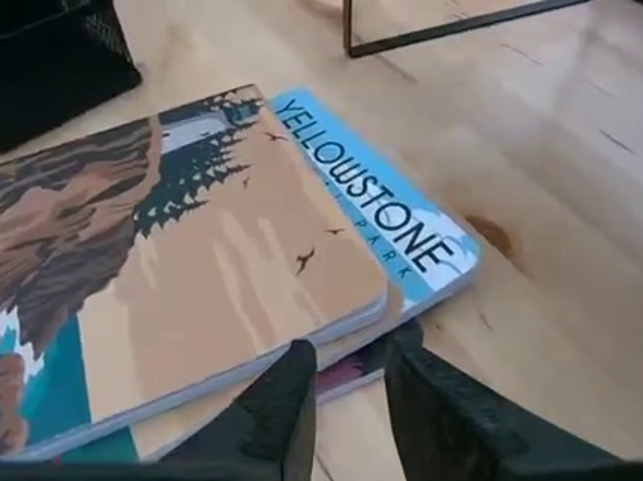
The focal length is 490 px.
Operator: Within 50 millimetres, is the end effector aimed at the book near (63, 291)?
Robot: No.
